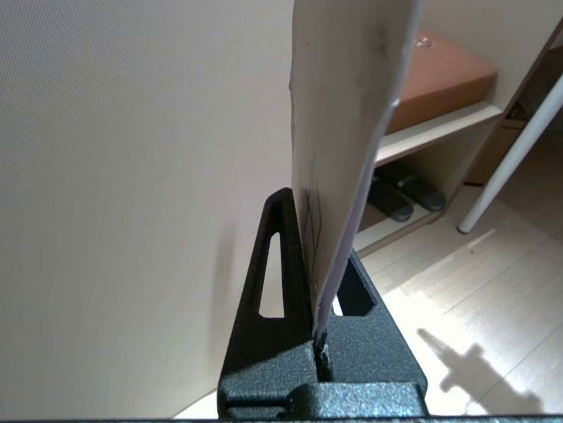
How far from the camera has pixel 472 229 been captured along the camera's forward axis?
131.0 cm

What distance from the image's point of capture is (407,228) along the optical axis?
1.223 m

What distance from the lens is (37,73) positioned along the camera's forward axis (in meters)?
0.236

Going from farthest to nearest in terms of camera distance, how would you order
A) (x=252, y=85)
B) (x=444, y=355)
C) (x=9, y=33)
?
(x=444, y=355), (x=252, y=85), (x=9, y=33)

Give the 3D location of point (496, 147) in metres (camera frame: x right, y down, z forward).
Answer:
(0.725, -0.216, 1.326)

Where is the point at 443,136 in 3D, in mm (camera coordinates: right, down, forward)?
(378, -174, 915)

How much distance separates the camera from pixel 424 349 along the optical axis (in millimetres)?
1004

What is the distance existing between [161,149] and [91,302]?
0.200 metres

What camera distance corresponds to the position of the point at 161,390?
66.7 centimetres

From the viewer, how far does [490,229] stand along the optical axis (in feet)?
4.336

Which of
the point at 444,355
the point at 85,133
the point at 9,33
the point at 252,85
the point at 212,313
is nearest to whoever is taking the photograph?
the point at 9,33

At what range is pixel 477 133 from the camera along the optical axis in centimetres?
108.9

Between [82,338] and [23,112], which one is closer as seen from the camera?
[23,112]

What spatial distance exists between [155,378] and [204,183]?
0.404 metres

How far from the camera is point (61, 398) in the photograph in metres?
0.490

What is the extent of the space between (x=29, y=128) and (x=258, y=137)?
0.210 meters

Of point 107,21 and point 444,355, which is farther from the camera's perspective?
point 444,355

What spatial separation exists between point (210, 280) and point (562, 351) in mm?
1062

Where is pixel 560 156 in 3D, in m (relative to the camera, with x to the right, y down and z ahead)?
(1.171, -0.230, 1.660)

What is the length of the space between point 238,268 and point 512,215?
1.208 meters

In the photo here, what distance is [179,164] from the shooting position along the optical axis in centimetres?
35.9

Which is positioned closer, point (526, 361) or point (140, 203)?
point (140, 203)

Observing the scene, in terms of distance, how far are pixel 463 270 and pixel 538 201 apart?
1.695 feet
